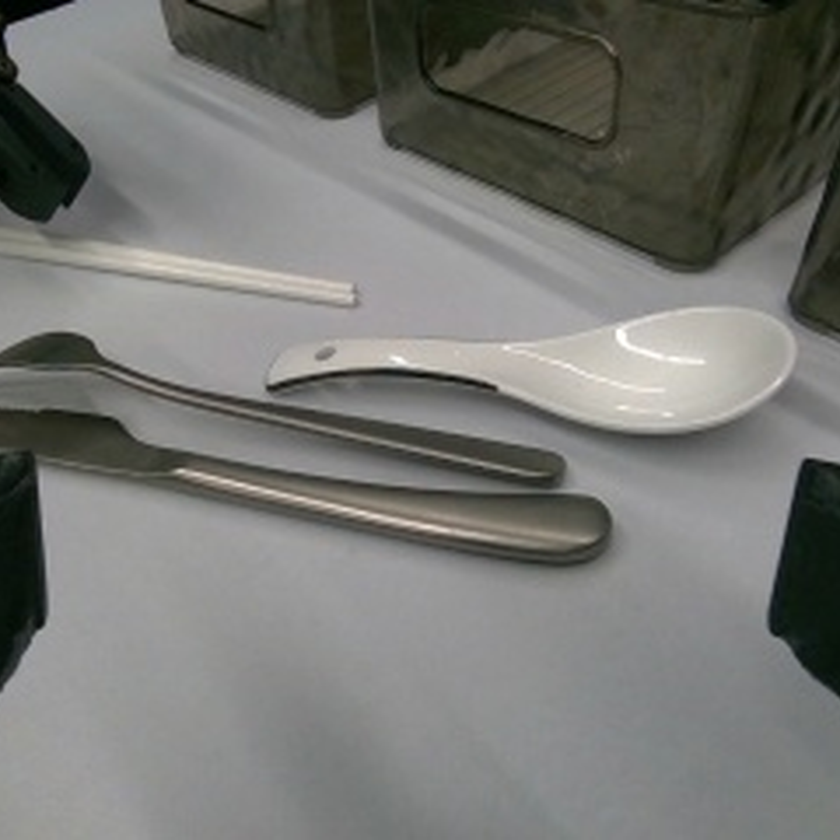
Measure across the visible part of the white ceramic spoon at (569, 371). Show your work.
Actual span: about 12.9 cm
Endpoints: (271, 371), (789, 371)
Span in pixels = 789 - 271 = 518 px
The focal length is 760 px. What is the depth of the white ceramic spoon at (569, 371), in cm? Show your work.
Distance from the camera = focal length * actual span / span in pixels = 760 * 12.9 / 518 = 18.9 cm
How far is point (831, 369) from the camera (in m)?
0.196
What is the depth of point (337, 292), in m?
0.249
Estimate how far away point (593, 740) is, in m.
0.143
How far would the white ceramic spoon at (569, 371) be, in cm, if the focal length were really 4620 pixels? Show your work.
Distance from the camera = focal length * actual span / span in pixels = 4620 * 12.9 / 518 = 115.1 cm
